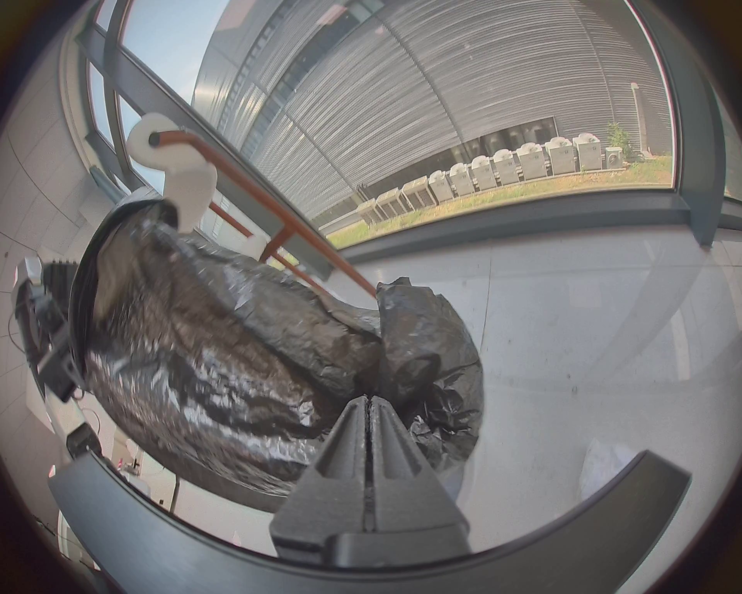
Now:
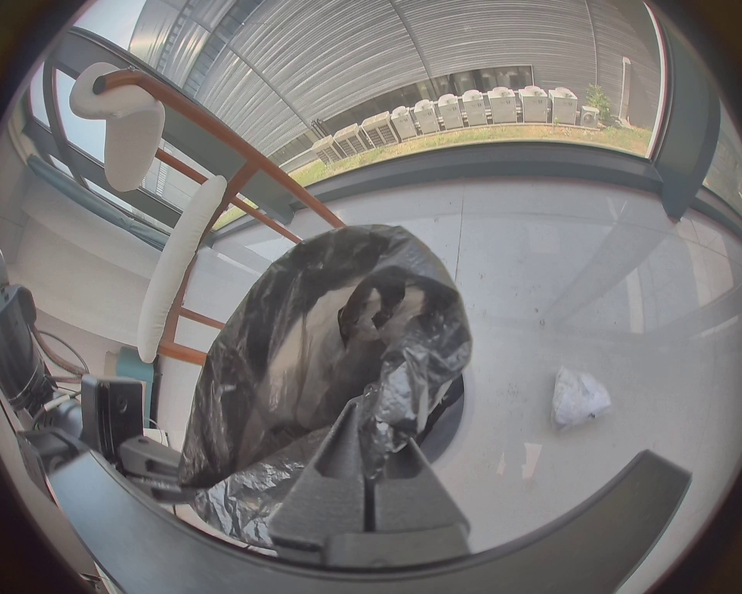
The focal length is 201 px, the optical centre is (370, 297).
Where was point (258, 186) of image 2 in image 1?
[298, 244]
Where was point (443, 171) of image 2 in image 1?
[470, 233]
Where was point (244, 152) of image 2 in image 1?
[283, 216]
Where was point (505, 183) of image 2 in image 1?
[533, 241]
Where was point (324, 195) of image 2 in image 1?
[360, 256]
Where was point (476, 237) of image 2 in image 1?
[504, 299]
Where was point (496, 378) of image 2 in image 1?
[520, 453]
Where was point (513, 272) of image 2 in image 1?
[543, 336]
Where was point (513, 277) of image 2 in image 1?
[542, 342]
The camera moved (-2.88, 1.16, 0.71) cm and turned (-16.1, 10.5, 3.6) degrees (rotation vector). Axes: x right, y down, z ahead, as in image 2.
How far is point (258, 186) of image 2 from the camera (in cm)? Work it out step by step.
Same point in image 1: (298, 244)
Lens distortion: too large to triangulate
Estimated depth ≈ 75.1 cm
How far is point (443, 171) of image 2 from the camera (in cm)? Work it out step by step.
Same point in image 1: (470, 233)
Lens distortion: too large to triangulate
Estimated depth ≈ 52.3 cm
